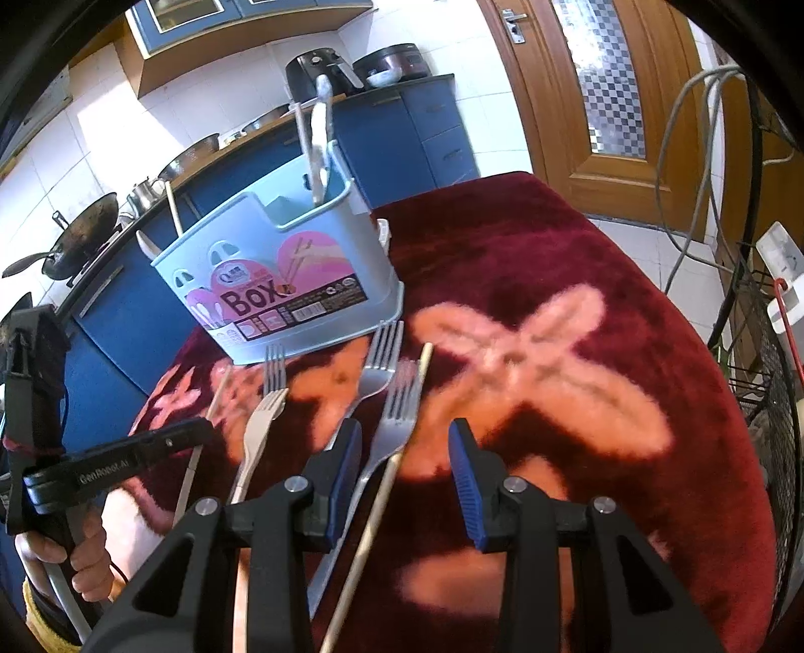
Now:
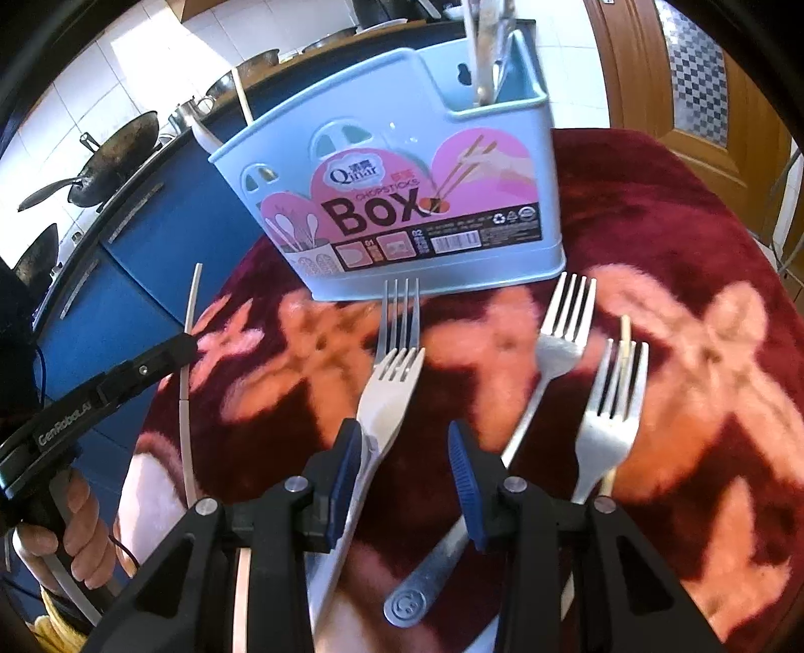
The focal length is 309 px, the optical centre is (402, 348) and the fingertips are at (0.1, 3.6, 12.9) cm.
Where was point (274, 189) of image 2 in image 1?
[193, 286]
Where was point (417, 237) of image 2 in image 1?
[283, 312]
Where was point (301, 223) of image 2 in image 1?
[212, 309]
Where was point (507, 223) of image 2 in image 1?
[338, 292]
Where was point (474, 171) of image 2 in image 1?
[303, 262]
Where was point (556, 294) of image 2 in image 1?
[375, 338]
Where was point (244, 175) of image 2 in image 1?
[174, 276]
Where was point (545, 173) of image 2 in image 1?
[358, 250]
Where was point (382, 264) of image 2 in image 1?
[267, 334]
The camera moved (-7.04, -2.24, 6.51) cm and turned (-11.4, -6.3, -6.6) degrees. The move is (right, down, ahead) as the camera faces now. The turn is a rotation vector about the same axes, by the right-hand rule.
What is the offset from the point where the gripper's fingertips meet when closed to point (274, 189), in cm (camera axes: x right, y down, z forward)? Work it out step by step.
Same point in image 1: (193, 286)
Lens distortion: too large to triangulate
Estimated depth ≈ 14.9 cm
Right of the camera ≈ -7.4 cm
Down from the camera ≈ -9.2 cm
Offset = (right, down, depth) - fingertips = (-7.4, -9.2, 14.9) - (0.1, 3.6, 12.9) = (-7.5, -12.8, 2.0) cm
Between the fingers? no
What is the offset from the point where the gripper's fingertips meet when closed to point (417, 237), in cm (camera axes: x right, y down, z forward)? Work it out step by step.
Same point in image 1: (283, 312)
Lens distortion: too large to triangulate
Estimated depth ≈ 16.2 cm
Right of the camera ≈ 0.8 cm
Down from the camera ≈ -6.1 cm
Offset = (right, down, depth) - fingertips = (0.8, -6.1, 16.2) - (0.1, 3.6, 12.9) = (0.7, -9.7, 3.3) cm
Between the fingers? no
